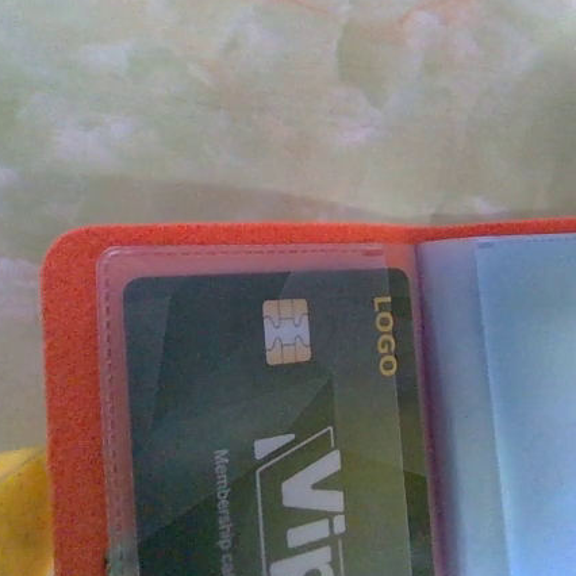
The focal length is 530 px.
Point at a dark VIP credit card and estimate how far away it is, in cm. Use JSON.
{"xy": [280, 465], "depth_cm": 9.1}
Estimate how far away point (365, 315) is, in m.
0.101
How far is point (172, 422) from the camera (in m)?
0.085
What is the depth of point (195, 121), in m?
0.115
